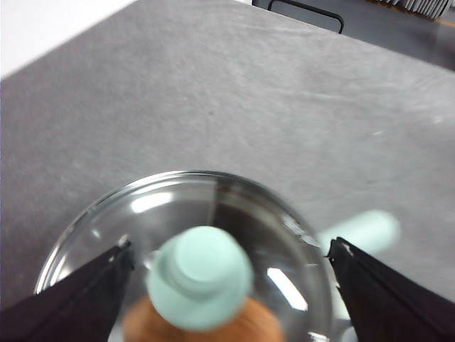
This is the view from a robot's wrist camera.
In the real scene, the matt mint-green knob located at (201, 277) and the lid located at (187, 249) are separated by 13 mm, point to point.
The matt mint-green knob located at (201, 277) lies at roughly 136 mm from the camera.
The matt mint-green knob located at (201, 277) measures 47 mm across.
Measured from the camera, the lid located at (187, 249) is 139 mm away.
